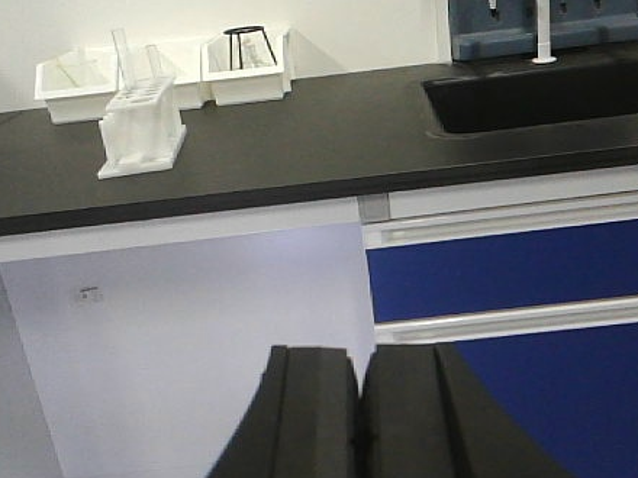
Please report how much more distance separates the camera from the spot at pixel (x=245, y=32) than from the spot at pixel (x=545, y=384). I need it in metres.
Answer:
0.41
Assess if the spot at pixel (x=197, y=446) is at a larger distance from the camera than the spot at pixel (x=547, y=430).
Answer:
Yep.
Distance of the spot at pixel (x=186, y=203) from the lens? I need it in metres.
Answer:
0.89
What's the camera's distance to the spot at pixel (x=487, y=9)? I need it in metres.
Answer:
1.48
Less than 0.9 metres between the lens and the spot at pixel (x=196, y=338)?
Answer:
Nope.
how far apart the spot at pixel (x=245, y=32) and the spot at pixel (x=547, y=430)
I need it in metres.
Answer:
0.90
